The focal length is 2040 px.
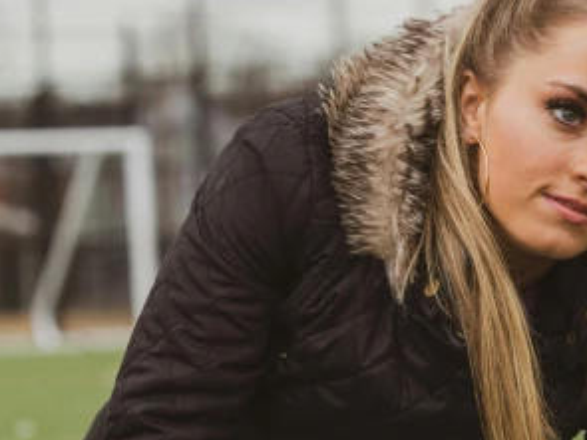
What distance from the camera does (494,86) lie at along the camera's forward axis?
8.17 ft

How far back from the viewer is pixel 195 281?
2490 mm

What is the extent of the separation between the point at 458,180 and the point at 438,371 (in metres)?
0.26

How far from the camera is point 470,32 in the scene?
251 cm

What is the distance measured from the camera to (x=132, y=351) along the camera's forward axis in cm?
253

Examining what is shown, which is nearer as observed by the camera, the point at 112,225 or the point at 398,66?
the point at 398,66

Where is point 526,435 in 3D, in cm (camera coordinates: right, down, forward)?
(29, 27, 251)

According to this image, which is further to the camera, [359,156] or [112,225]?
[112,225]

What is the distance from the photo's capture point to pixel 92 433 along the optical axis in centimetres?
265

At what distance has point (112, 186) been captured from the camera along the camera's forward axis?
2221 centimetres

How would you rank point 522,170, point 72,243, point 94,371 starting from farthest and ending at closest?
point 72,243
point 94,371
point 522,170

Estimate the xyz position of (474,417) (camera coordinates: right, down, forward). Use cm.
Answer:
(23, 25, 256)

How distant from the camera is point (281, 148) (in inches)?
100

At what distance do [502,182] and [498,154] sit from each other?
34mm

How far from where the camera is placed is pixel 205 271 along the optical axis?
2.49 meters

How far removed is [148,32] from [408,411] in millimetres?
20272

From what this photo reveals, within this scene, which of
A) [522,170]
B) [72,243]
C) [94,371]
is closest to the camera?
[522,170]

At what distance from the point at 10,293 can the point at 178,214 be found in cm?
213

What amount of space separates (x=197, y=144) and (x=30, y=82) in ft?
6.36

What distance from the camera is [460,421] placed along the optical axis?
2.56 metres

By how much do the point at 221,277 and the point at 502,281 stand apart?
342 mm

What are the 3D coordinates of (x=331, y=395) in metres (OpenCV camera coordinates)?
(0.05, 0.22, 2.56)
